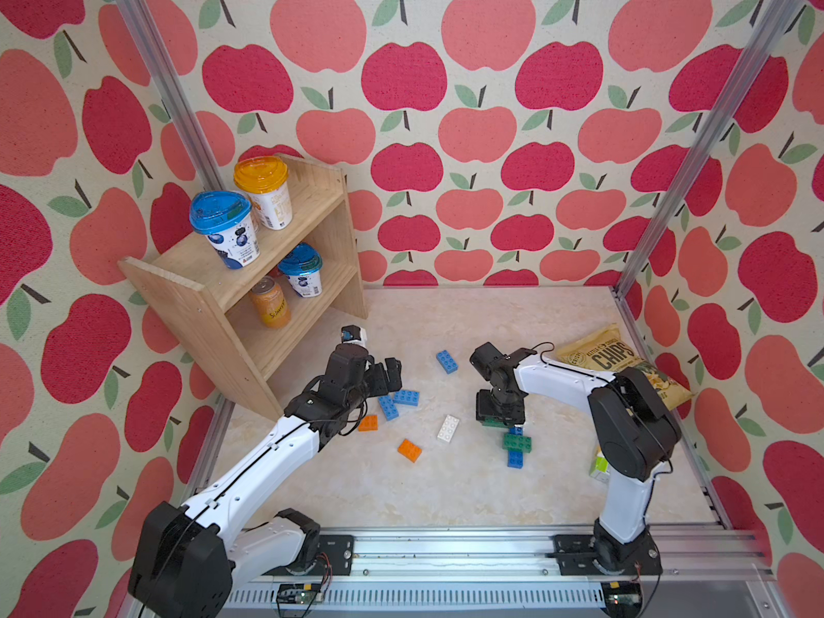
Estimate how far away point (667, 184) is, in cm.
99.5
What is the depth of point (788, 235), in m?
0.695
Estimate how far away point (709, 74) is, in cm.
80.5
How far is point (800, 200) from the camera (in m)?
0.678
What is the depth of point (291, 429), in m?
0.543
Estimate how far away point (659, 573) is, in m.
0.733
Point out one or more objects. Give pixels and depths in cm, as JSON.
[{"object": "small blue lid cup", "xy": [302, 265], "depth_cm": 84.9}, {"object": "orange drink can", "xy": [271, 304], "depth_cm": 79.9}, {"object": "orange lid yogurt cup", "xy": [263, 176], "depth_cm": 66.3}, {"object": "wooden shelf unit", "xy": [254, 327], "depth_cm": 85.8}, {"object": "aluminium base rail", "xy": [498, 568], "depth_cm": 74.3}, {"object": "white lego brick", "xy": [447, 432], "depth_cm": 90.4}]
